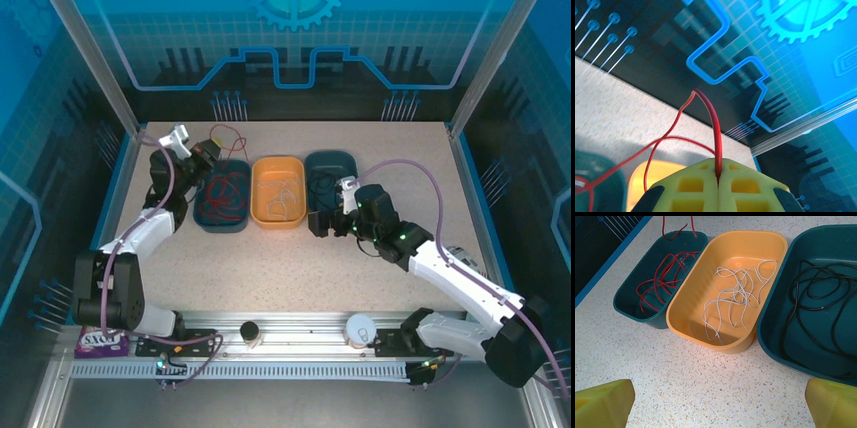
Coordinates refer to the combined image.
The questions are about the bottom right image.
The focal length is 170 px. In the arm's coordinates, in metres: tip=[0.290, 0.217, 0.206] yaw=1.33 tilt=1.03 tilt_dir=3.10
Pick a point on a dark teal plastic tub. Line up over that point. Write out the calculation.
Dark teal plastic tub: pixel (632, 311)
Going straight down, the gripper lands at: (760, 411)
Gap right in the image ≈ -0.271 m
Gap up in the image ≈ 0.221 m
Image right, in the arm's axes = (cos(yaw), sin(yaw)) = (cos(1.33), sin(1.33)) = (0.238, 0.971)
Image up, in the arm's axes = (-sin(yaw), cos(yaw)) = (-0.971, 0.238)
Move = gap right × image right + gap up × image up = -0.271 × (0.238, 0.971) + 0.221 × (-0.971, 0.238) = (-0.279, -0.211) m
Goal = tip + move = (0.290, 0.217) + (-0.279, -0.211) = (0.011, 0.006) m
Distance to move = √((-0.279)² + (-0.211)²) = 0.350 m
Lined up before the move (within 0.02 m)? 0.350 ≥ 0.02, so no
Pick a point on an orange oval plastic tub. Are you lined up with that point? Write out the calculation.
Orange oval plastic tub: pixel (681, 326)
Going straight down, the gripper lands at: (760, 411)
Gap right in the image ≈ -0.128 m
Gap up in the image ≈ 0.150 m
Image right, in the arm's axes = (cos(yaw), sin(yaw)) = (cos(1.33), sin(1.33)) = (0.238, 0.971)
Image up, in the arm's axes = (-sin(yaw), cos(yaw)) = (-0.971, 0.238)
Move = gap right × image right + gap up × image up = -0.128 × (0.238, 0.971) + 0.150 × (-0.971, 0.238) = (-0.176, -0.089) m
Goal = tip + move = (0.290, 0.217) + (-0.176, -0.089) = (0.114, 0.128) m
Distance to move = √((-0.176)² + (-0.089)²) = 0.197 m
Lined up (within 0.02 m)? 0.197 ≥ 0.02, so no
